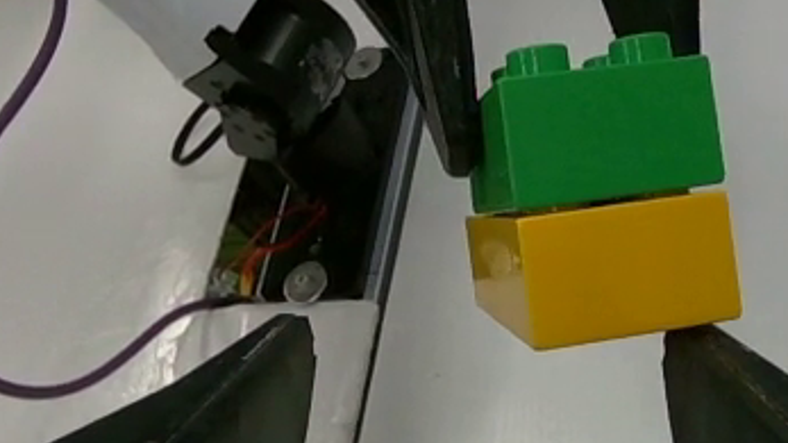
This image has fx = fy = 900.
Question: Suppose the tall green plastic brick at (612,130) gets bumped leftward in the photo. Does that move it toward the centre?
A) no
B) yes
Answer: B

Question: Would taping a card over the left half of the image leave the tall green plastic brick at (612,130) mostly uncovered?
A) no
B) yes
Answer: B

